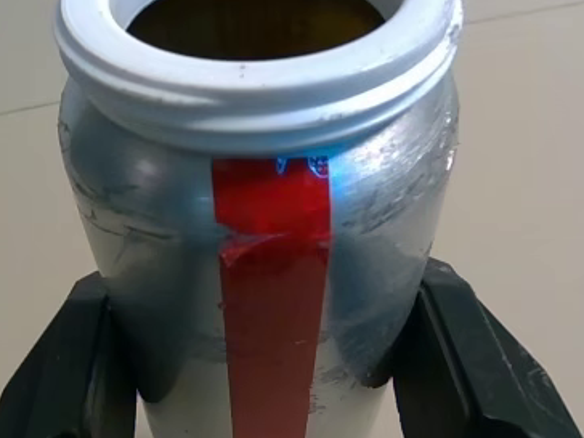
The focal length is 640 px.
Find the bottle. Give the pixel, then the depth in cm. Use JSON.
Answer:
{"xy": [252, 210], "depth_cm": 7.0}

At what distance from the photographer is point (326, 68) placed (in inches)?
2.59

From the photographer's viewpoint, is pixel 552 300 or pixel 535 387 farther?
pixel 552 300

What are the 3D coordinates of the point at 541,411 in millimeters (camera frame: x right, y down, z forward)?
(30, 24, 80)

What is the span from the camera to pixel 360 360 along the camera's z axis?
9.4 centimetres

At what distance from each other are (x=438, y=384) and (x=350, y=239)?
0.095ft

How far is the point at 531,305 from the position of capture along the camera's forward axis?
0.246 metres

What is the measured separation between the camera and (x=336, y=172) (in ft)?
0.233

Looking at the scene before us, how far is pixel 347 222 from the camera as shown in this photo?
73 millimetres

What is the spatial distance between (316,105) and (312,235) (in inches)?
0.58

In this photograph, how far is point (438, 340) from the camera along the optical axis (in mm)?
91

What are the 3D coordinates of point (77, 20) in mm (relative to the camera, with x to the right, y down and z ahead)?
(-25, -23, 71)

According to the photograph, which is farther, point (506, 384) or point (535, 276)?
point (535, 276)

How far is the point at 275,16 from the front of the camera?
0.094 m

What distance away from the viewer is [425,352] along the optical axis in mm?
95

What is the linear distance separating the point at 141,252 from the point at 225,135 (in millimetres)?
20

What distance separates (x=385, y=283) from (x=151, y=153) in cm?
3.5
